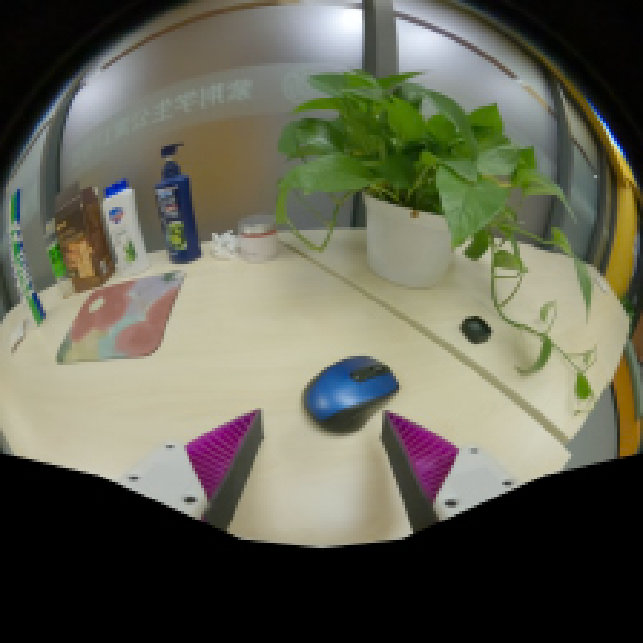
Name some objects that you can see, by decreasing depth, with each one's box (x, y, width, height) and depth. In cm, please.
- dark blue pump bottle: [155, 144, 46, 120], 33.8 cm
- white bottle: [103, 181, 46, 95], 32.3 cm
- small black plastic object: [462, 316, 29, 28], 29.0 cm
- potted green plant: [276, 69, 318, 336], 24.8 cm
- blue computer mouse: [304, 356, 95, 77], 20.0 cm

